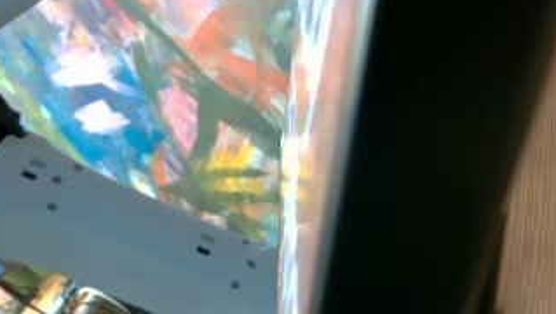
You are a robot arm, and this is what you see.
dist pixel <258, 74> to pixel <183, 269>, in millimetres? 743 millimetres.
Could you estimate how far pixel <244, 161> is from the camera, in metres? 1.217 metres.
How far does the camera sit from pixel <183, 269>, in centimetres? 31.1 centimetres.
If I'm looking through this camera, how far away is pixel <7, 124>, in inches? 13.1 inches.
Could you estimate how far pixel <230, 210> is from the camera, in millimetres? 1370 millimetres.
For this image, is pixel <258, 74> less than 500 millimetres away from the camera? No.
